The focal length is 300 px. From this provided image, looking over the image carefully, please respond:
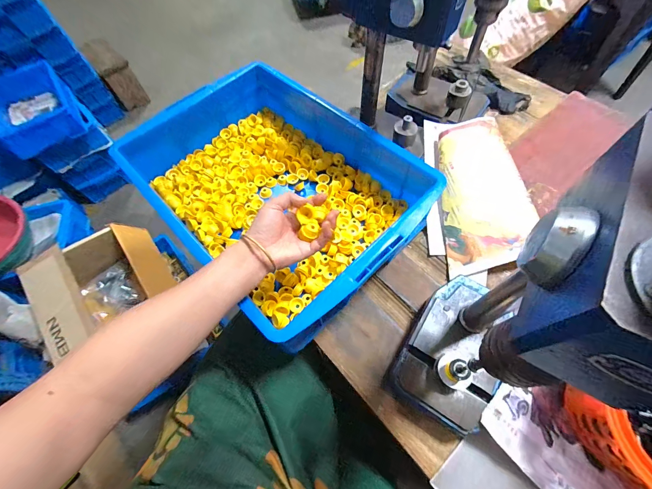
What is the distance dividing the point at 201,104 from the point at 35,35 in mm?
1159

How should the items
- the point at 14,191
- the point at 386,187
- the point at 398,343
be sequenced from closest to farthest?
the point at 398,343, the point at 386,187, the point at 14,191

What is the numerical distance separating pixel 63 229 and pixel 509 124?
1191mm

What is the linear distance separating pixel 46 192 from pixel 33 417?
1.280 meters

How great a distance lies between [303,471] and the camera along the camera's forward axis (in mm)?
393

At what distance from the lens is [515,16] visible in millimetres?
1284

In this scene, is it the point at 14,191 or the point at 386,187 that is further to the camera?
the point at 14,191

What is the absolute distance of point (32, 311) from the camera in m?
0.729

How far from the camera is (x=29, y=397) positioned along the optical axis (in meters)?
0.236

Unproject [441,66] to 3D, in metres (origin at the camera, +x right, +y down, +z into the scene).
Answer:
(0.282, -0.436, 0.731)

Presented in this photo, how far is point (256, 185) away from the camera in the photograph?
59.8 cm

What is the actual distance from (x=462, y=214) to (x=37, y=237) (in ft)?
3.857

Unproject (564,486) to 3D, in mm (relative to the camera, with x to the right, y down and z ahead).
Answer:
(289, 292, 362)

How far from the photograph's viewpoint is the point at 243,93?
25.85 inches

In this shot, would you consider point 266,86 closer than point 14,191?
Yes

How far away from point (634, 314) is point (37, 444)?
14.39 inches

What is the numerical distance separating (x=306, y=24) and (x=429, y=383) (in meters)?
2.256

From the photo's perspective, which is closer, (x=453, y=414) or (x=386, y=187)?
(x=453, y=414)

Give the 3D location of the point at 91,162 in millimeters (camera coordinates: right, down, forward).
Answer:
(-973, -341, 1241)

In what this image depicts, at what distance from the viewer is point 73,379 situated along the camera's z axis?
25.5cm

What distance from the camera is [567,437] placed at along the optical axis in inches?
15.14

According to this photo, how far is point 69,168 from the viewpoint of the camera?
1.182 m

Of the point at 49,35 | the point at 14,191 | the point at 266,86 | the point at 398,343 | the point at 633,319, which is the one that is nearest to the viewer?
the point at 633,319
